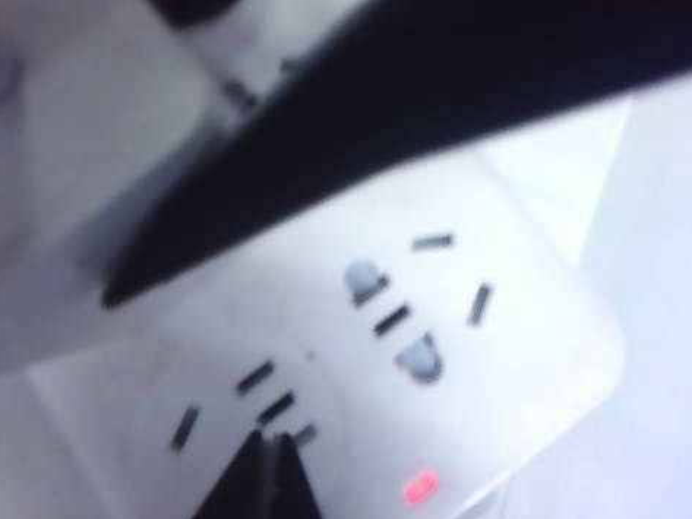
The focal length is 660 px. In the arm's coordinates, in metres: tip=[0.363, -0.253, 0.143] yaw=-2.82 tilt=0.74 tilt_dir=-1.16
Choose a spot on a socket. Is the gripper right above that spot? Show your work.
Socket: pixel (468, 323)
Where the gripper would land: (307, 405)
Offset right in the picture ≈ 0.035 m
Offset up in the picture ≈ 0.019 m
Picture right, in the arm's axes = (cos(yaw), sin(yaw)) = (cos(-2.82), sin(-2.82)) = (-0.949, -0.316)
Picture up, in the arm's axes = (-sin(yaw), cos(yaw)) = (0.316, -0.949)
Move = offset right × picture right + offset up × picture up = 0.035 × (-0.949, -0.316) + 0.019 × (0.316, -0.949) = (-0.027, -0.029) m
New position = tip + move = (0.363, -0.253) + (-0.027, -0.029) = (0.336, -0.282) m
Length of the move = √((-0.027)² + (-0.029)²) = 0.040 m
Lined up (within 0.02 m)? 0.040 ≥ 0.02, so no
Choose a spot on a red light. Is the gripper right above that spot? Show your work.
Red light: pixel (420, 487)
Where the gripper would land: (307, 405)
Offset right in the picture ≈ 0.024 m
Offset up in the picture ≈ -0.015 m
Picture right, in the arm's axes = (cos(yaw), sin(yaw)) = (cos(-2.82), sin(-2.82)) = (-0.949, -0.316)
Picture up, in the arm's axes = (-sin(yaw), cos(yaw)) = (0.316, -0.949)
Move = offset right × picture right + offset up × picture up = 0.024 × (-0.949, -0.316) + (-0.015) × (0.316, -0.949) = (-0.028, 0.007) m
New position = tip + move = (0.363, -0.253) + (-0.028, 0.007) = (0.335, -0.246) m
Length of the move = √((-0.028)² + 0.007²) = 0.029 m
Lined up (within 0.02 m)? 0.029 ≥ 0.02, so no
